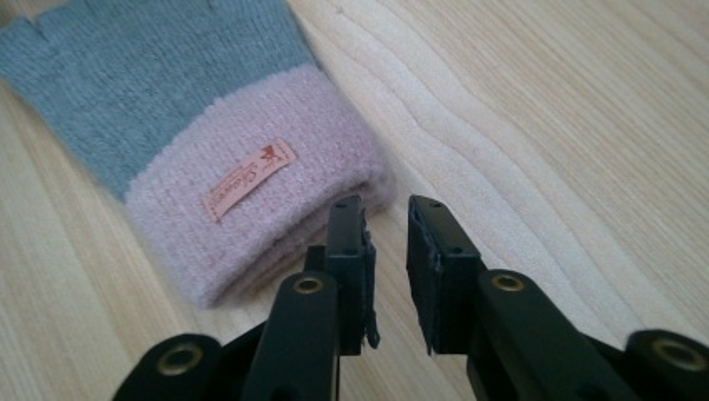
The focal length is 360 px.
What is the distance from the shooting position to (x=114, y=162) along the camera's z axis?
14.4cm

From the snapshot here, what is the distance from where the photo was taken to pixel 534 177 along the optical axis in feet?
0.482

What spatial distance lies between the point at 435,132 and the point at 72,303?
0.159m

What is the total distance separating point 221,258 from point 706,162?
0.628 ft

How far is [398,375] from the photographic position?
130 mm

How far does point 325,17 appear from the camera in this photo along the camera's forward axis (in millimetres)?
170

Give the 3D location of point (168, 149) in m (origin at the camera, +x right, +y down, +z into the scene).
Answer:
(-0.072, -0.020, 0.140)

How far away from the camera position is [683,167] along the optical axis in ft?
0.481

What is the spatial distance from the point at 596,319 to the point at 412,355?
69 mm

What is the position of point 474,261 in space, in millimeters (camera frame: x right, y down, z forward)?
(24, 12, 73)

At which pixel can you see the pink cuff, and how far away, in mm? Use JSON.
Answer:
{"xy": [270, 219], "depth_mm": 118}

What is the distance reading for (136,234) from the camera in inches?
5.72

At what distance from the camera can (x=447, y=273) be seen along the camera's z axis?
7.3 cm

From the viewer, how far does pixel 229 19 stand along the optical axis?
0.161m

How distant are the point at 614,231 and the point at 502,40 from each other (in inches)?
3.71

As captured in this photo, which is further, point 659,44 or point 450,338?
point 659,44

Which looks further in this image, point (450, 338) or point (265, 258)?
point (265, 258)
